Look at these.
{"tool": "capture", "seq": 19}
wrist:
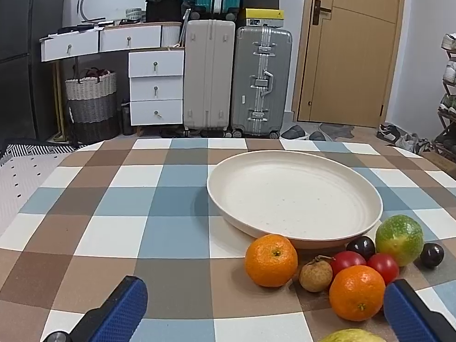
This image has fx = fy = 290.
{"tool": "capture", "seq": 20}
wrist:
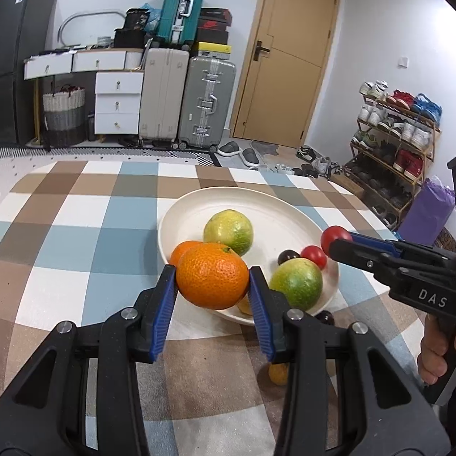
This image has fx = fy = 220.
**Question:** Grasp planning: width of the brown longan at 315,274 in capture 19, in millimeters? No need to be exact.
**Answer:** around 27 millimeters

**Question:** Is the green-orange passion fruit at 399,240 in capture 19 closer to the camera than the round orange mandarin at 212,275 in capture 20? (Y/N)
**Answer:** N

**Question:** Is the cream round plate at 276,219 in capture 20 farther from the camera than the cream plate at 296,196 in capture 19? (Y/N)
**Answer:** N

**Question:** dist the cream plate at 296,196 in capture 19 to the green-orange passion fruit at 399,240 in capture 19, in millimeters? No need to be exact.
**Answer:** around 147 millimeters

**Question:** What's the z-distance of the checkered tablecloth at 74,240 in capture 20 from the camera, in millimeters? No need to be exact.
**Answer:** around 203 millimeters

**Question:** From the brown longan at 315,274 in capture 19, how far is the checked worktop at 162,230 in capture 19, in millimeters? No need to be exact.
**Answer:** around 152 millimeters

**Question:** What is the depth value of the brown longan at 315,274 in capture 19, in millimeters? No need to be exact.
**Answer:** around 209 millimeters

